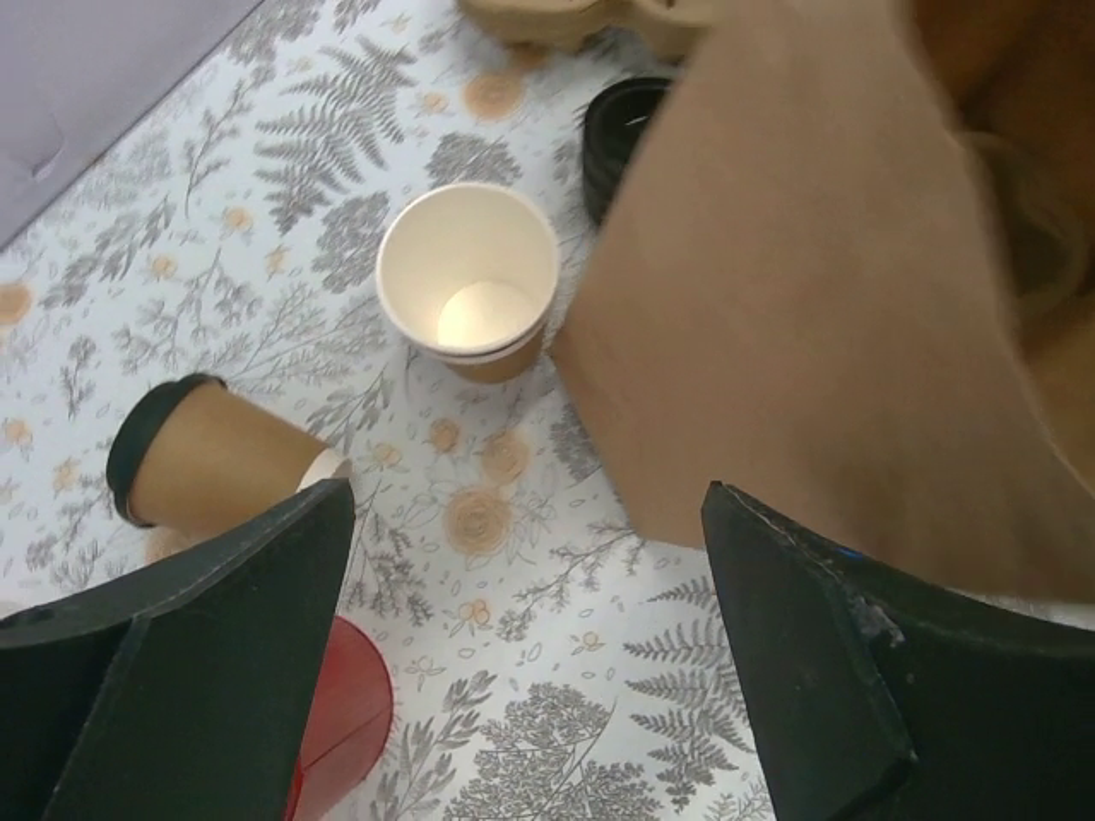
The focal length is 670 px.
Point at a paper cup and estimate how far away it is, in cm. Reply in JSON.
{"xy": [469, 255], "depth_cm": 36.2}
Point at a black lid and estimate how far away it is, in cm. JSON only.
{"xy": [134, 437], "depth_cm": 33.0}
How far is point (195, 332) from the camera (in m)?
0.431
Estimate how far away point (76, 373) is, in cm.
43.0
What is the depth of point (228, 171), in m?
0.456
